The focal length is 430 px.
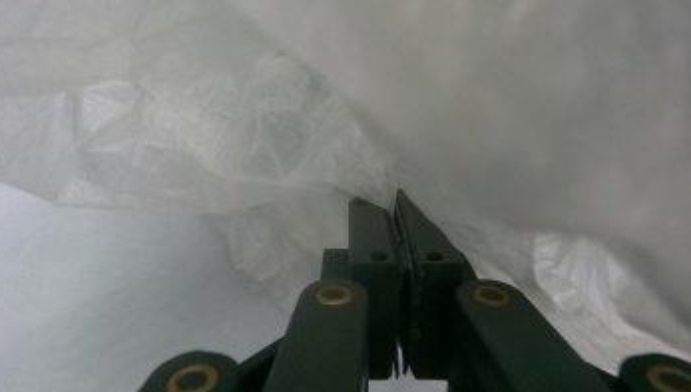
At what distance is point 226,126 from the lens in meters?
0.131

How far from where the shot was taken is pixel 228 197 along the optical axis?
13.0 cm

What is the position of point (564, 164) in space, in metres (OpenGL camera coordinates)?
(0.090, 0.013, -0.176)

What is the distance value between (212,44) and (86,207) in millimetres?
66

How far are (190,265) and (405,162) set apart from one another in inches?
3.04

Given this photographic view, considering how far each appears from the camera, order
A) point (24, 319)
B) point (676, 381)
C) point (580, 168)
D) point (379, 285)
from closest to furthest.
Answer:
point (676, 381)
point (379, 285)
point (24, 319)
point (580, 168)

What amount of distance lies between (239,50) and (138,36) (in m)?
0.033

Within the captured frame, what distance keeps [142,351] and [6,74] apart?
0.095 meters

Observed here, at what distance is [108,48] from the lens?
13.9cm

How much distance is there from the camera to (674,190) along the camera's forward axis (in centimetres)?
18.3

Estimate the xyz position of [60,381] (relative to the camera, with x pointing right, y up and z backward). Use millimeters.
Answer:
(-78, -51, -117)

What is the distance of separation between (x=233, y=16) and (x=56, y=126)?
67mm

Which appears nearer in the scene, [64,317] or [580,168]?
[64,317]

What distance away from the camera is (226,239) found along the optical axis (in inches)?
5.39

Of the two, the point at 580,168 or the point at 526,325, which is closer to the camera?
the point at 526,325

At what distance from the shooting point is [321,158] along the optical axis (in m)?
0.128

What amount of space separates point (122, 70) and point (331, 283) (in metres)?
0.106

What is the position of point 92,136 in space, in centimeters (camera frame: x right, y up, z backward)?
(-7.4, 1.8, -12.7)

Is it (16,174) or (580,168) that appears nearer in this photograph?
(16,174)

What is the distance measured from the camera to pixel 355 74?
0.155m

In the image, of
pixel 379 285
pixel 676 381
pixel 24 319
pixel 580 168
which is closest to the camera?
pixel 676 381

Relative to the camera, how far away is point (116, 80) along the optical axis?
0.440 feet

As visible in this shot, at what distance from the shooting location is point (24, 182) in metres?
0.130
